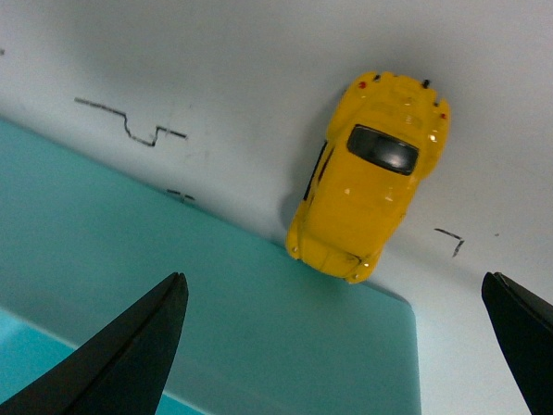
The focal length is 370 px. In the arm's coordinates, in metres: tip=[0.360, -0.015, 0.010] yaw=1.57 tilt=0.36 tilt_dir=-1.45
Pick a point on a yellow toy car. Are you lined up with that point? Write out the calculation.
Yellow toy car: pixel (370, 179)
Spot straight below the gripper: (365, 188)
Gap right in the picture ≈ 0.001 m
Gap up in the picture ≈ 0.003 m
Picture right, in the arm's axes = (cos(yaw), sin(yaw)) = (cos(1.57), sin(1.57)) = (0.001, 1.000)
Picture up, in the arm's axes = (-sin(yaw), cos(yaw)) = (-1.000, 0.001)
Move = gap right × picture right + gap up × picture up = 0.001 × (0.001, 1.000) + 0.003 × (-1.000, 0.001) = (-0.003, 0.001) m
Goal = tip + move = (0.360, -0.015) + (-0.003, 0.001) = (0.357, -0.014) m
Length of the move = √((-0.003)² + 0.001²) = 0.003 m
Lined up (within 0.02 m)? 0.003 < 0.02, so yes
